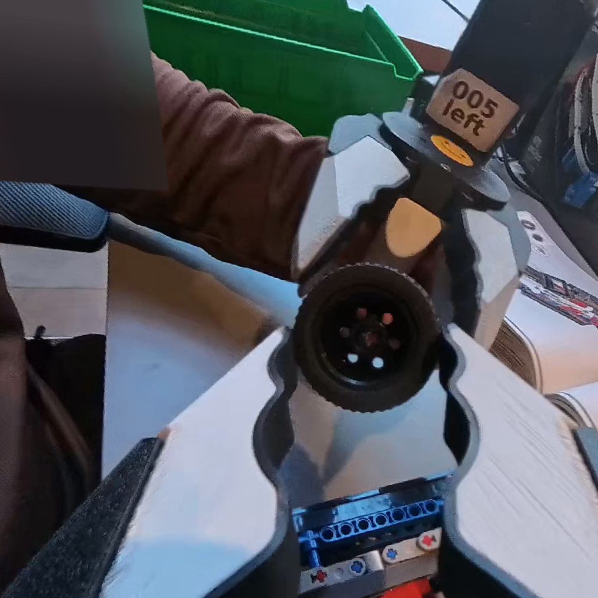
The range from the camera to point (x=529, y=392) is 9.7 cm.
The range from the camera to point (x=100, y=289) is 132.8 cm.
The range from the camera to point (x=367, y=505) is 19.8 cm.
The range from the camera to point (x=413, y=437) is 30.6 cm.
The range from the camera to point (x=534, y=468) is 7.5 cm.
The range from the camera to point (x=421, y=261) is 23.9 cm.
